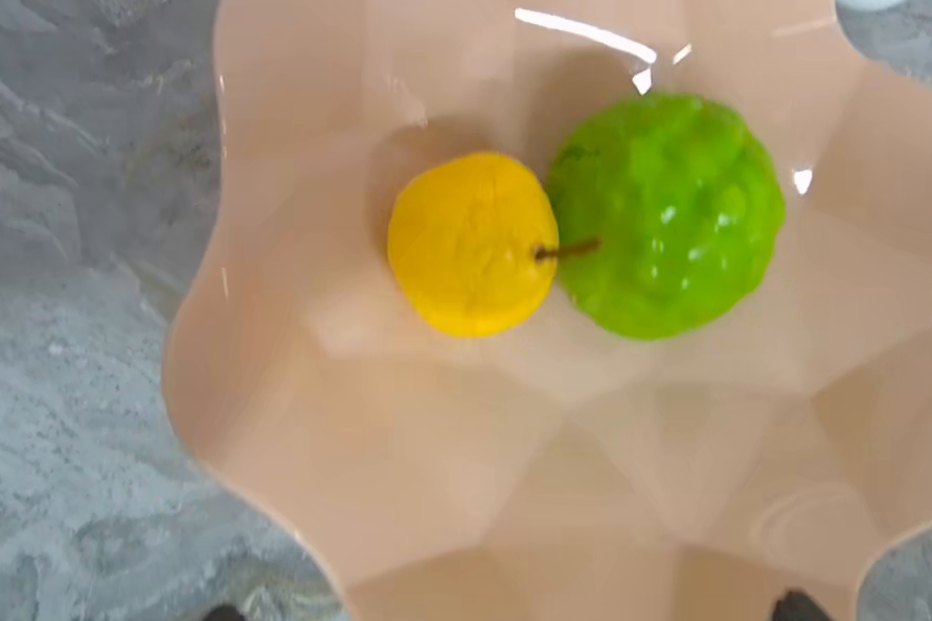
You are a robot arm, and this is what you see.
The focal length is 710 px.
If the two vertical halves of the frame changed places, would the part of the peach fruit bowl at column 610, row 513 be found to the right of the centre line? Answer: no
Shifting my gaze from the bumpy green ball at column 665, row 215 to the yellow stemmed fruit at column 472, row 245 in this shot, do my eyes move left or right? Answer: left
